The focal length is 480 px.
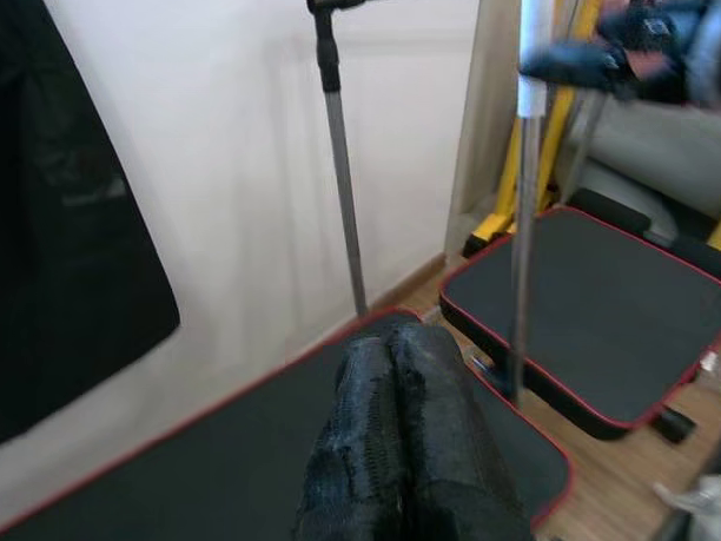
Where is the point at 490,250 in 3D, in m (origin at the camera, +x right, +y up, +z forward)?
(0.190, 0.029, 0.694)

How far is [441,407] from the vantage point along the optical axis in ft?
0.233

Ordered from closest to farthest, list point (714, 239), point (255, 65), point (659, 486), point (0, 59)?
point (0, 59) → point (255, 65) → point (659, 486) → point (714, 239)

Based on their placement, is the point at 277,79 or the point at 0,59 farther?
the point at 277,79

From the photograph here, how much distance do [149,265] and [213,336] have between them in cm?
26.6

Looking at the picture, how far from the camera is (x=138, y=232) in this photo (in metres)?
0.553

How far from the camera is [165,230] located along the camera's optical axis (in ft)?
2.129

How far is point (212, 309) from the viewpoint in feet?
2.581

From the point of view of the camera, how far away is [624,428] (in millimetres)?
482

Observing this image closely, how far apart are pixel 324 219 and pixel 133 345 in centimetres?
40.2

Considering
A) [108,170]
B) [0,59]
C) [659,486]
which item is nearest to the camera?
[0,59]

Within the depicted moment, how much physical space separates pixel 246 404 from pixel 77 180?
0.286 metres

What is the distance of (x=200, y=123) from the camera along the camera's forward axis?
61.8cm

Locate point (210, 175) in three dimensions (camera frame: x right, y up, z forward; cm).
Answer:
(-21.0, 13.3, 66.5)

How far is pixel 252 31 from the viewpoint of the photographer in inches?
23.97

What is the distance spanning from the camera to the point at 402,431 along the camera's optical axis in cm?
7.1

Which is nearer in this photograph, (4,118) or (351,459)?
(351,459)

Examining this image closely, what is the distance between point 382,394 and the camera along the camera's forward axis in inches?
2.98

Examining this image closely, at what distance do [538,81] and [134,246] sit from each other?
0.461 m

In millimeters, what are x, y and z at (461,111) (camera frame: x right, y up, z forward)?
(218, 345, 1029)

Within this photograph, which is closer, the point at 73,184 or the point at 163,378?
the point at 73,184

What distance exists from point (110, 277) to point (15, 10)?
10.71 inches

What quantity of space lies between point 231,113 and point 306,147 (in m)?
0.155
